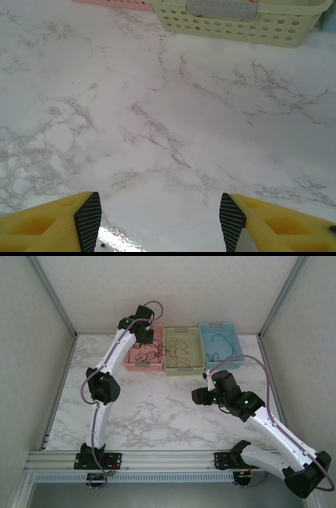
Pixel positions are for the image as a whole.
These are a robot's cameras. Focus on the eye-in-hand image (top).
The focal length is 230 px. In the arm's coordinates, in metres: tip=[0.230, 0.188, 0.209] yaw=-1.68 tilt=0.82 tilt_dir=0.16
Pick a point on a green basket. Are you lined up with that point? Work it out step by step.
Green basket: at (233, 24)
Spot straight below the gripper: (205, 197)
Offset right in the image ≈ 0.053 m
Offset up in the image ≈ 0.205 m
Image right, in the arm's axes = (cos(yaw), sin(yaw)) = (cos(-1.68), sin(-1.68)) = (-0.109, -0.994)
Image up, in the arm's axes = (-sin(yaw), cos(yaw)) = (0.994, -0.109)
Move = offset right × image right + offset up × image up = 0.053 × (-0.109, -0.994) + 0.205 × (0.994, -0.109) = (0.198, -0.075) m
New position = tip + move = (0.230, 0.188) + (0.198, -0.075) = (0.428, 0.113) m
Distance to move = √(0.198² + (-0.075)²) = 0.212 m
Lined up (within 0.02 m)? 0.212 ≥ 0.02, so no
